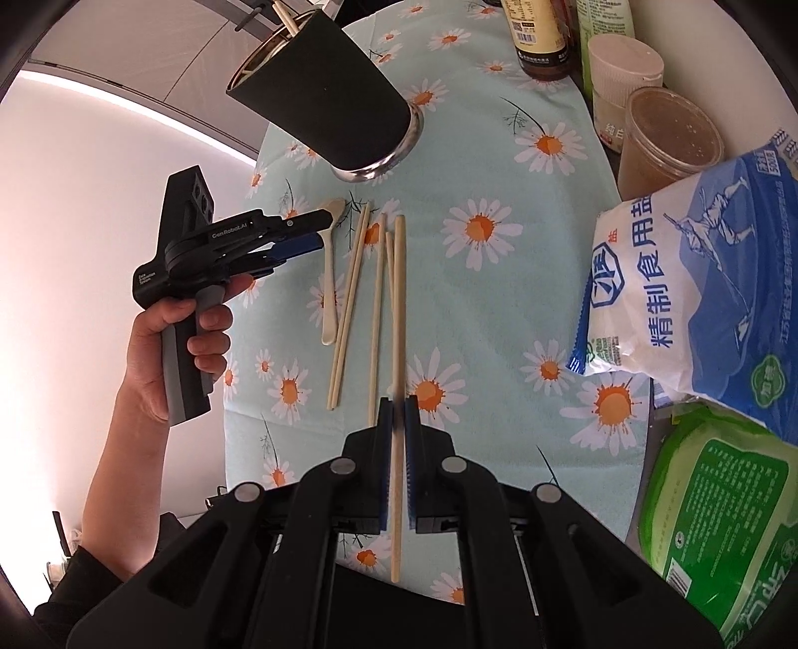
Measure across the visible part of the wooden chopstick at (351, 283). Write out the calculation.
Actual span ≈ 19.5 cm
Endpoints: (331, 409), (364, 204)
Apparent span = √((364 - 331)² + (409 - 204)²) = 208 px
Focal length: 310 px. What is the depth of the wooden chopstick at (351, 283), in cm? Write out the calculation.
Distance = focal length · actual span / apparent span = 310 · 19.5 / 208 = 29.1 cm
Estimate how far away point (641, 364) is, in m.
0.128
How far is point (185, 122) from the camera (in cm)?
99.4
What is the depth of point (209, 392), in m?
0.214
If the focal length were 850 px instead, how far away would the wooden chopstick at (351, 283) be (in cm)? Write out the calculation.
Distance = focal length · actual span / apparent span = 850 · 19.5 / 208 = 79.7 cm
